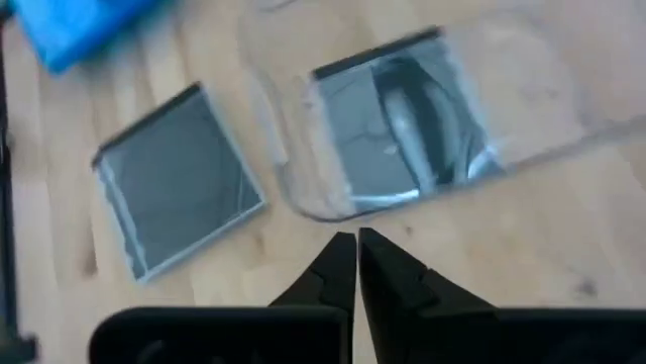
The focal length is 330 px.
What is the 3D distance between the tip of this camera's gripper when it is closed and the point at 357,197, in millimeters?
177

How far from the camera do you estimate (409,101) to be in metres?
0.294

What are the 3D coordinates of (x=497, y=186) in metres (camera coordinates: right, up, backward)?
(0.140, -0.002, -0.267)

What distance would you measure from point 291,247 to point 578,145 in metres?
0.250

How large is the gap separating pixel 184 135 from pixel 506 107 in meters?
0.298

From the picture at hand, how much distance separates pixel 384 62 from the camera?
30.7 cm

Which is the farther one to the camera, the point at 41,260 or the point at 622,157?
the point at 41,260

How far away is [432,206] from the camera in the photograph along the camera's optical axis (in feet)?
0.893

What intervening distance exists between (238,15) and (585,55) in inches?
12.94

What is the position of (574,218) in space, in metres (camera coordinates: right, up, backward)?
(0.193, -0.027, -0.252)

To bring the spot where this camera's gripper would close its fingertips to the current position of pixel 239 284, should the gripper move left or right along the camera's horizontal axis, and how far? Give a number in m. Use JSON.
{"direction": "left", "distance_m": 0.085}

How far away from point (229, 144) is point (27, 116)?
0.838ft

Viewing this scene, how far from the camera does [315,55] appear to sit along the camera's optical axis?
1.056 feet

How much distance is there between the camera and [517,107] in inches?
10.91

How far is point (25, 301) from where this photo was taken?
0.322 meters

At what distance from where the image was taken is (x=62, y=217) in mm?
335

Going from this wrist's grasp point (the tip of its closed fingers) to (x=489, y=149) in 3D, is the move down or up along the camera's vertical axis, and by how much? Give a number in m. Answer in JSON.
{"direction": "up", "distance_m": 0.047}

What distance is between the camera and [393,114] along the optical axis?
29.4 cm

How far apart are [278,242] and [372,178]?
100 mm

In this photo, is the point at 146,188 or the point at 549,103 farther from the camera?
the point at 146,188

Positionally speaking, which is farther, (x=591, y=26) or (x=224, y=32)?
(x=224, y=32)

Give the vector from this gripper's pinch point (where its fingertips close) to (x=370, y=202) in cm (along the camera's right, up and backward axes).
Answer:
(2.9, 0.2, -17.2)

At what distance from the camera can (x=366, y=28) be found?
12.52 inches

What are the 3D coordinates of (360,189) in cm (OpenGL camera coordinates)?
(3.1, -0.5, -28.5)

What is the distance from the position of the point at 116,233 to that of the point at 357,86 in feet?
0.894
